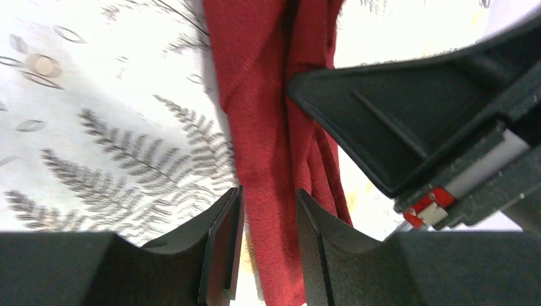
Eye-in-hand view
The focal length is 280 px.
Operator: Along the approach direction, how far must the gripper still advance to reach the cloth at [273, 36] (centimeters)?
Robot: 6.3
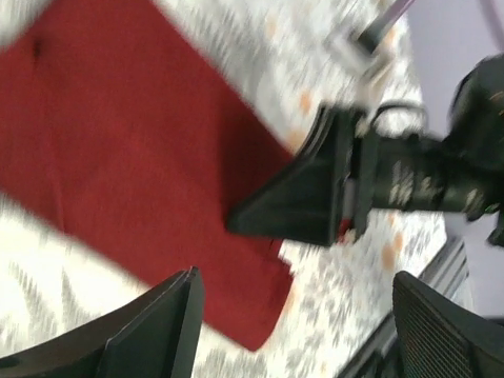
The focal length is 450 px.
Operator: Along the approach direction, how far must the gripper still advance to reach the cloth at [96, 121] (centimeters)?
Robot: 13.2
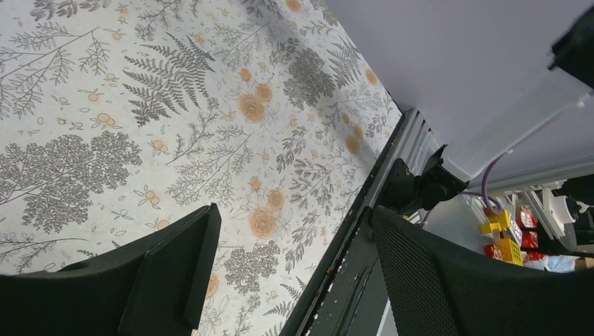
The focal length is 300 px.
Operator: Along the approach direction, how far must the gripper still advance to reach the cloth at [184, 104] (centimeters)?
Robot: 23.0
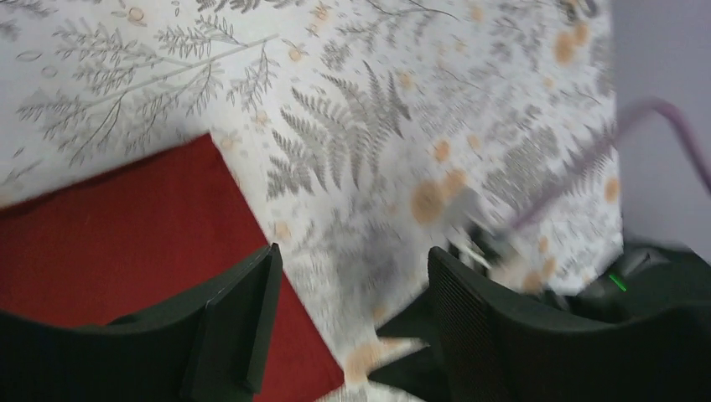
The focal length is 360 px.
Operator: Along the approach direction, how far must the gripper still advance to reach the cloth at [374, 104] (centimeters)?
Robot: 19.6
